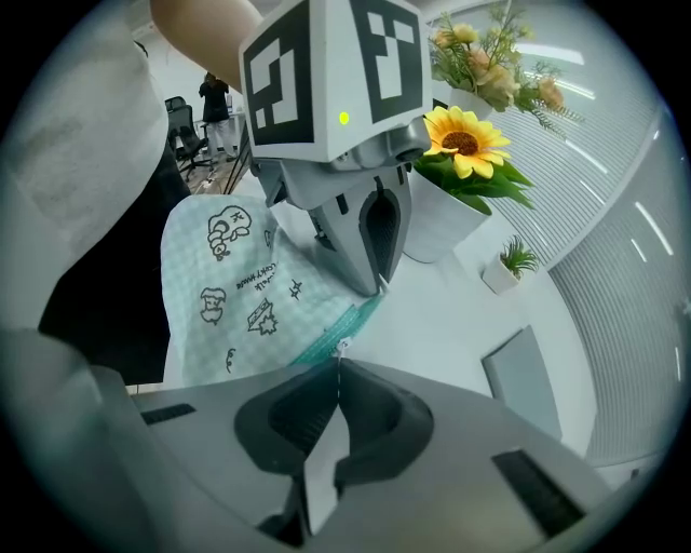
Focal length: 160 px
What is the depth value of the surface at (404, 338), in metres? about 0.143 metres
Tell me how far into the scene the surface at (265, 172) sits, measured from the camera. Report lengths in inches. about 3.1 inches
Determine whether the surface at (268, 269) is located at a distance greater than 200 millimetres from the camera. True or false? false
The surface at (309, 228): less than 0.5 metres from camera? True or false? true
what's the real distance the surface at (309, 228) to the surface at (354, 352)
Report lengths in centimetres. about 15.8 centimetres
